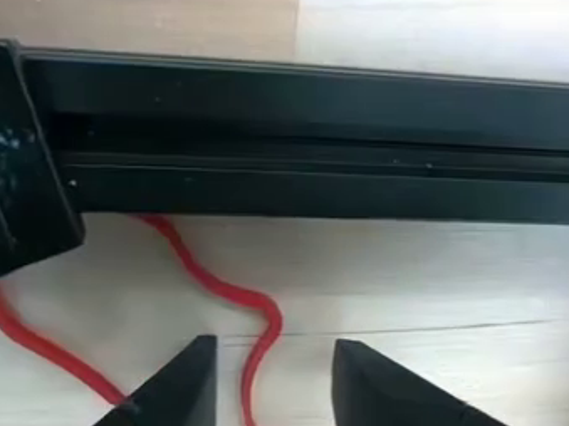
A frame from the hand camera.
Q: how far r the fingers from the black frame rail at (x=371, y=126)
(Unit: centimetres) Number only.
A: 5.3
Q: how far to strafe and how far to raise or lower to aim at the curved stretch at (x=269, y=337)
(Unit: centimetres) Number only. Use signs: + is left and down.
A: +0.3, -0.6
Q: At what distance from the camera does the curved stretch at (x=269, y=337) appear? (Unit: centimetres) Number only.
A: 10.9
